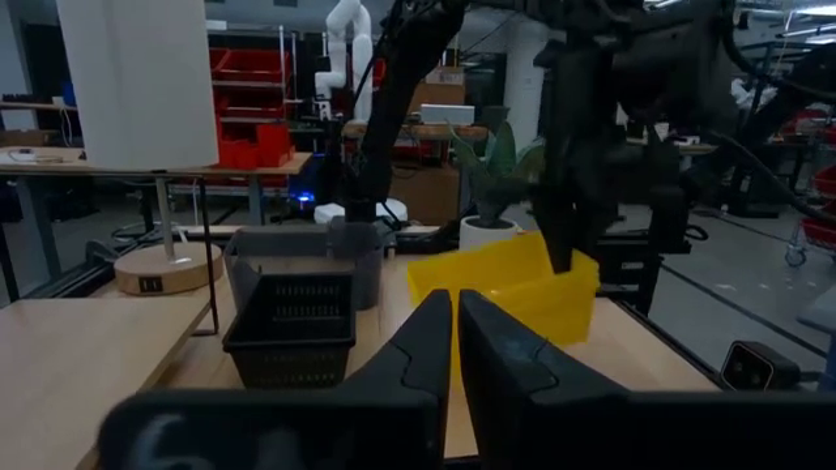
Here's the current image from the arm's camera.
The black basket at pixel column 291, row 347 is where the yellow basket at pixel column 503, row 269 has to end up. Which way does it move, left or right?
left
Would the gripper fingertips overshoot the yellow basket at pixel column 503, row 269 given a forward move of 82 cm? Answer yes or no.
yes
